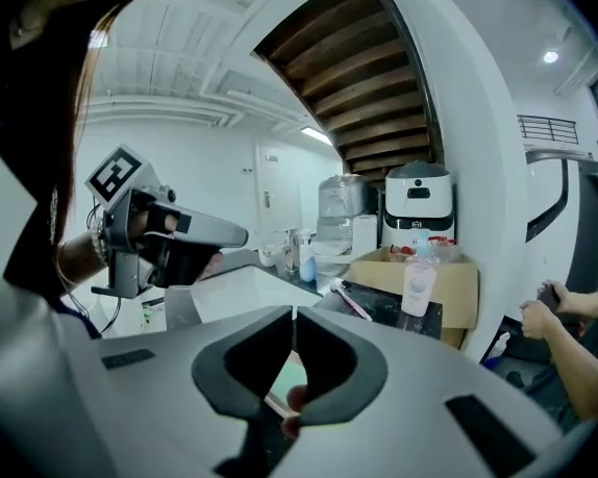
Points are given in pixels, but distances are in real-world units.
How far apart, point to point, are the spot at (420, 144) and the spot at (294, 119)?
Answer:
2.005 metres
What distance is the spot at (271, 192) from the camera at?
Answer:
2.859 metres
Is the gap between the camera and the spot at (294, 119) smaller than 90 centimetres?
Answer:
no
